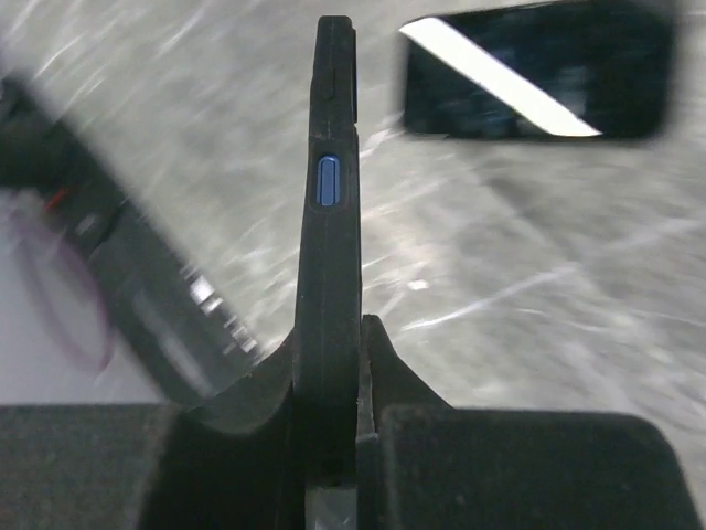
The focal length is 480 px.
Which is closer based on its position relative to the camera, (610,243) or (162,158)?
(610,243)

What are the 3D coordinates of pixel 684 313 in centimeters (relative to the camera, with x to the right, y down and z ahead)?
(17.1, 2.5, 24.1)

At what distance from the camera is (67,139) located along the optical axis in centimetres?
45.3

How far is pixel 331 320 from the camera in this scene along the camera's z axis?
9.7cm

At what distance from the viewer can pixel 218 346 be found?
0.40m

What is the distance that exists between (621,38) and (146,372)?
0.44 metres

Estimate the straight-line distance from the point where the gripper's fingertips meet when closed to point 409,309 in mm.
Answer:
171

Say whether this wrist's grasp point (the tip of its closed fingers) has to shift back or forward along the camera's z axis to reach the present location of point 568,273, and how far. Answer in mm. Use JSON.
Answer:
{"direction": "forward", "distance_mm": 116}

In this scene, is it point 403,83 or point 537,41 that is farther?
point 403,83

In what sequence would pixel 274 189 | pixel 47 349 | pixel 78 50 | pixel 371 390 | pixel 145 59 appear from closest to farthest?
pixel 371 390 < pixel 274 189 < pixel 145 59 < pixel 78 50 < pixel 47 349

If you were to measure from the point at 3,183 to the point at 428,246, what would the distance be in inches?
14.29

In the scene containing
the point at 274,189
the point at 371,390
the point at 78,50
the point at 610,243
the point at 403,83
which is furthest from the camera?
the point at 78,50

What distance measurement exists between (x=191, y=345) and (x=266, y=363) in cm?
33.8

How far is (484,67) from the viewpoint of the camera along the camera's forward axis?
0.27m

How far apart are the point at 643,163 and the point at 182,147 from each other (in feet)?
1.08

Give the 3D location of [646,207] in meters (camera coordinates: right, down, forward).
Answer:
(0.152, -0.030, 0.243)

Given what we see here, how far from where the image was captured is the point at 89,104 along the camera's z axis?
44.1 centimetres

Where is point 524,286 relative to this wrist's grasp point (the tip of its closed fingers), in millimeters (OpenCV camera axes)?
(103, -5, 129)

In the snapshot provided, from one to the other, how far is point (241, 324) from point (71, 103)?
0.28 meters

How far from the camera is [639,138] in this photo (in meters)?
0.24

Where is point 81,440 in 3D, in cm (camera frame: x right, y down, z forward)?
(-1.9, 1.2, 3.3)

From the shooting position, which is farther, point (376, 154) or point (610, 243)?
point (376, 154)

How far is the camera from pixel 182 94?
0.39 metres

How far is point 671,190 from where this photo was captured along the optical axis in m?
0.24

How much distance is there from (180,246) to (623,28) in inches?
13.66

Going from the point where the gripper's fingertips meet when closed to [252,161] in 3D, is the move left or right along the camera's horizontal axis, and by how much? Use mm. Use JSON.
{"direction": "left", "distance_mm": 73}

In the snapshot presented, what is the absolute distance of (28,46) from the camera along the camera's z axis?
0.47m
